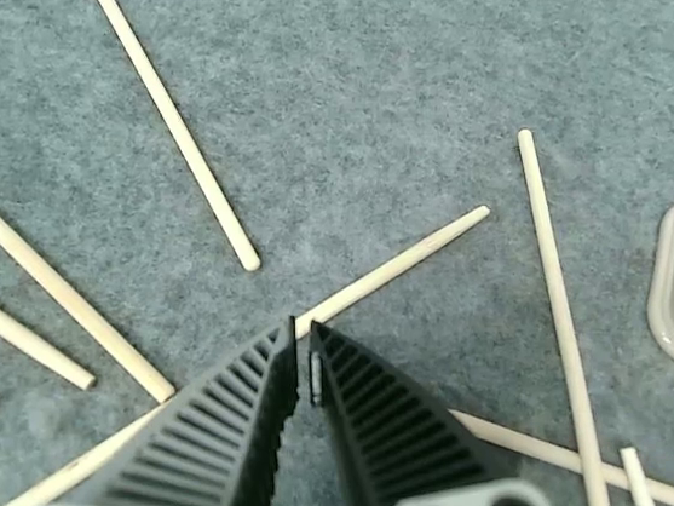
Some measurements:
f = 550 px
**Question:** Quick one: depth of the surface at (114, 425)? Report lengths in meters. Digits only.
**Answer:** 0.151

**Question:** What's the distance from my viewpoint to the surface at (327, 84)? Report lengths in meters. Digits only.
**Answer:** 0.206

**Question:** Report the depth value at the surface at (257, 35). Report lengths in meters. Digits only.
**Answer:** 0.213

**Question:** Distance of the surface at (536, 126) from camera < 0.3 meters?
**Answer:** yes

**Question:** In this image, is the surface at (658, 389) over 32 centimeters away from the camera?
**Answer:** no

